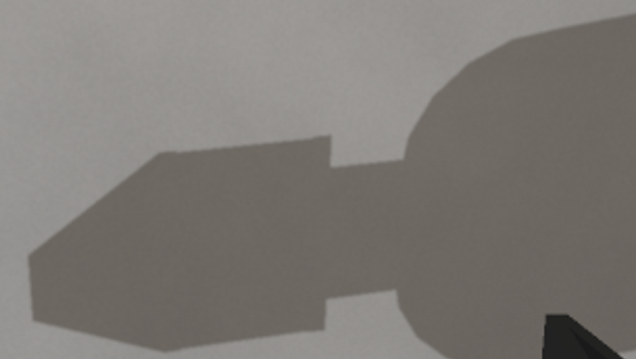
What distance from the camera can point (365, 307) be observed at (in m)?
0.162

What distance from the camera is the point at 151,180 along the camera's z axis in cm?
14.6

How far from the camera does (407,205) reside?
15.8cm

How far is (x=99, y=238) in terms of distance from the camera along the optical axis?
0.481ft

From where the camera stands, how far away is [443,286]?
164 millimetres

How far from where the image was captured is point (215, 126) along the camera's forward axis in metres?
0.145

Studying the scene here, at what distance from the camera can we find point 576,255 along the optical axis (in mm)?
169

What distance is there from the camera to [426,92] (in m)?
0.152
